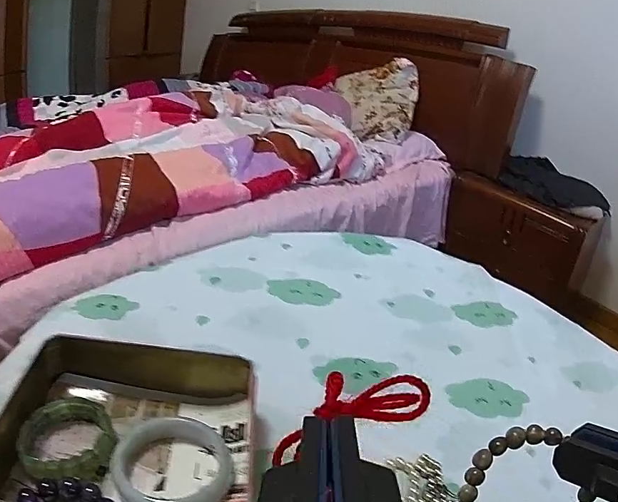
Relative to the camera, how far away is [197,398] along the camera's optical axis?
29.1 centimetres

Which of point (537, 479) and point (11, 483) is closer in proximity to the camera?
point (11, 483)

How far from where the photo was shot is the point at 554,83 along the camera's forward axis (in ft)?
4.913

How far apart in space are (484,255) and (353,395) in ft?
4.482

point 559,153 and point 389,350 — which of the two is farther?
point 559,153

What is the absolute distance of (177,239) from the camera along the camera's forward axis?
0.897 metres

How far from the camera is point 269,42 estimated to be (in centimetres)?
235.2

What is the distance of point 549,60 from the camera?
1.488m

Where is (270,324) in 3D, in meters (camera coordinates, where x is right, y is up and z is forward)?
(-0.034, -0.064, 0.383)

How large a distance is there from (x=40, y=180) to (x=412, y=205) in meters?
1.096

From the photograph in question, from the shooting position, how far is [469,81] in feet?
5.134

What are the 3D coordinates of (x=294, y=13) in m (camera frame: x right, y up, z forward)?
(-0.091, 1.370, 2.250)

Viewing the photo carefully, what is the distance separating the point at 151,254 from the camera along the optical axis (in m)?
0.847

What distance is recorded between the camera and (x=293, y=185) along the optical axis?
1205 millimetres

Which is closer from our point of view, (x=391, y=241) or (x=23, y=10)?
(x=391, y=241)

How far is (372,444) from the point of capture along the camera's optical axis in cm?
27.2

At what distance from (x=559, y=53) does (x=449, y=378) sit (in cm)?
170.0

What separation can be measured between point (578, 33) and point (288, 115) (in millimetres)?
1212

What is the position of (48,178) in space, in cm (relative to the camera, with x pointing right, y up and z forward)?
(-52.8, 16.5, 77.6)

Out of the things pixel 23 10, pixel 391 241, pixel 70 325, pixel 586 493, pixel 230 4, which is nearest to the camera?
pixel 586 493

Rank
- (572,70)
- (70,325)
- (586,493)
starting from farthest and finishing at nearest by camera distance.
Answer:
(572,70) > (70,325) > (586,493)

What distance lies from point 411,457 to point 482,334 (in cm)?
17.2

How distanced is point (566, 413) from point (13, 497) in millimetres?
407
